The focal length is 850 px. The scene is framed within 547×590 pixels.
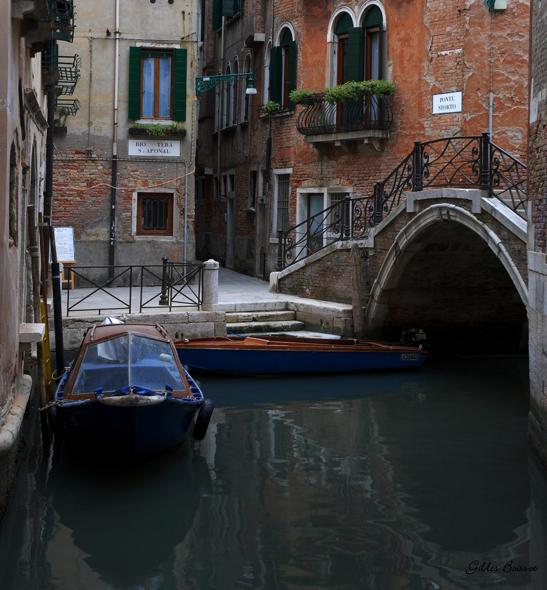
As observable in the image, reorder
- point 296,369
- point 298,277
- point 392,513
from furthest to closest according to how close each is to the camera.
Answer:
point 298,277 → point 296,369 → point 392,513

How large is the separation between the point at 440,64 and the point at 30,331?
28.9ft

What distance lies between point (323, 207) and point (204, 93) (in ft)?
25.9

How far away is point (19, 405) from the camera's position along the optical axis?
6.54m

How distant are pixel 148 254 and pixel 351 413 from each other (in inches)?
259

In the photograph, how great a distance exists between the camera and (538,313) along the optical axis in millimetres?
7777

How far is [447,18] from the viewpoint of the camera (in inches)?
526

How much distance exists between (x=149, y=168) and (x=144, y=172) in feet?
0.37

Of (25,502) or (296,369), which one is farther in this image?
(296,369)

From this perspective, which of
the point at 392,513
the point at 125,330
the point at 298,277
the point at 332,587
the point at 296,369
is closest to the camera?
the point at 332,587

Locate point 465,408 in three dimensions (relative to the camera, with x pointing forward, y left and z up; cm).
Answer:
(1032, -234, -138)

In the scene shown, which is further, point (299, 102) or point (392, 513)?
point (299, 102)

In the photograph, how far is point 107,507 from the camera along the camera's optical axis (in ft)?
21.9

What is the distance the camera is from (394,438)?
8969 mm

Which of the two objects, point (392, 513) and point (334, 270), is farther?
point (334, 270)

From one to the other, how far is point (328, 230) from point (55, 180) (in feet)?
16.2

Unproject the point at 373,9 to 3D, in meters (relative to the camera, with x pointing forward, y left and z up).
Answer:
(14.73, -1.74, 4.96)

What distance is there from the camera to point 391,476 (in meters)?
7.60

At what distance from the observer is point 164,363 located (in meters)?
8.05

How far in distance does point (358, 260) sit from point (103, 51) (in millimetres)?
5896

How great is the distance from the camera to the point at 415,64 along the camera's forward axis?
13.9 m

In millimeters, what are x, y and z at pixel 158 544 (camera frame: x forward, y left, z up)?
(5973, 812, -1757)

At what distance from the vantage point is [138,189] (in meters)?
15.3
